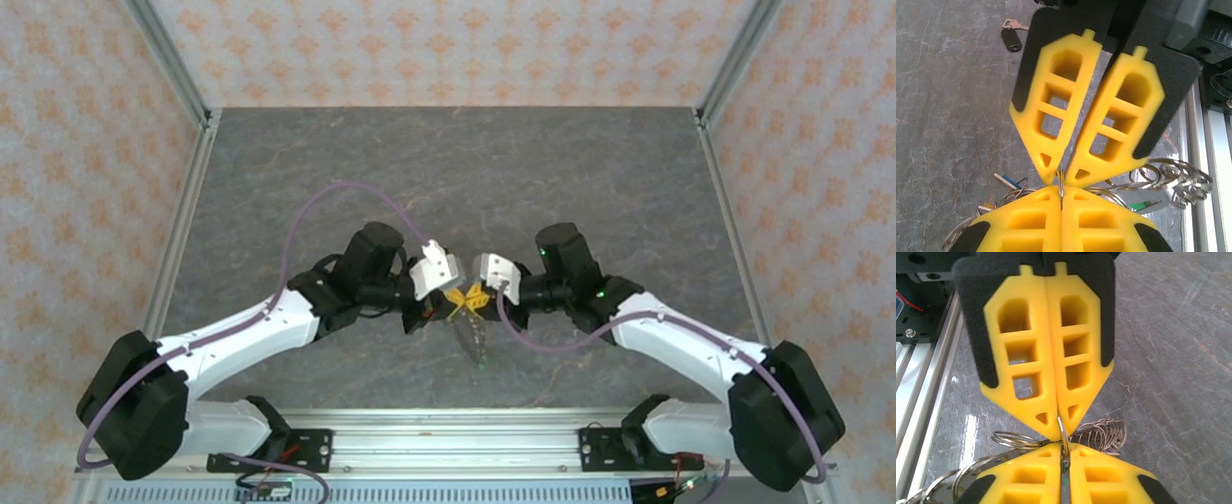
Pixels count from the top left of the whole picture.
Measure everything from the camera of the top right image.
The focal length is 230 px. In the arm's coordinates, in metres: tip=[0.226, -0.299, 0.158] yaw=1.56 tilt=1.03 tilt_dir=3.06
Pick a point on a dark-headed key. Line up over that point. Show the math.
Dark-headed key: pixel (1011, 40)
Spot straight below the gripper: (1044, 232)
Offset right in the image ≈ -0.059 m
Offset up in the image ≈ 0.248 m
Image right, in the arm's axes = (cos(yaw), sin(yaw)) = (cos(1.56), sin(1.56)) = (0.011, 1.000)
Image up, in the arm's axes = (-sin(yaw), cos(yaw)) = (-1.000, 0.011)
Move = offset right × image right + offset up × image up = -0.059 × (0.011, 1.000) + 0.248 × (-1.000, 0.011) = (-0.249, -0.056) m
Target = tip + move = (0.226, -0.299) + (-0.249, -0.056) = (-0.023, -0.355) m
Distance to move = √((-0.249)² + (-0.056)²) = 0.255 m
Lined up to begin with (within 0.02 m)? 0.255 ≥ 0.02, so no
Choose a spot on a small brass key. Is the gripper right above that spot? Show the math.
Small brass key: pixel (1013, 24)
Spot straight below the gripper: (1044, 232)
Offset right in the image ≈ -0.060 m
Offset up in the image ≈ 0.285 m
Image right, in the arm's axes = (cos(yaw), sin(yaw)) = (cos(1.56), sin(1.56)) = (0.011, 1.000)
Image up, in the arm's axes = (-sin(yaw), cos(yaw)) = (-1.000, 0.011)
Move = offset right × image right + offset up × image up = -0.060 × (0.011, 1.000) + 0.285 × (-1.000, 0.011) = (-0.286, -0.057) m
Target = tip + move = (0.226, -0.299) + (-0.286, -0.057) = (-0.060, -0.356) m
Distance to move = √((-0.286)² + (-0.057)²) = 0.292 m
Lined up (within 0.02 m)? 0.292 ≥ 0.02, so no
